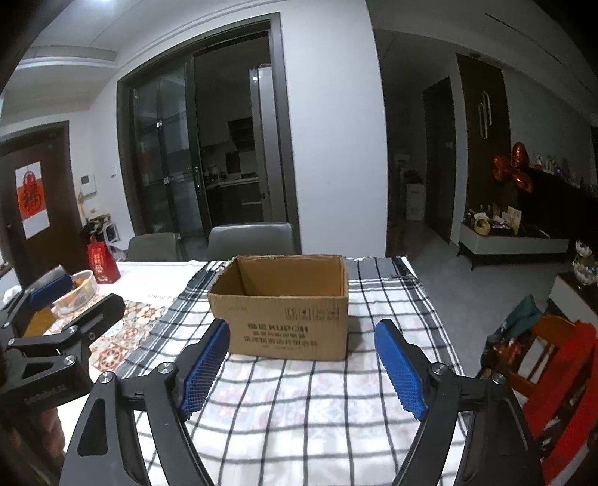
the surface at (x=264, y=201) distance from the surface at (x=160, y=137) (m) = 1.08
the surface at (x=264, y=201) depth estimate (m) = 1.79
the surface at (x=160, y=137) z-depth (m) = 1.46
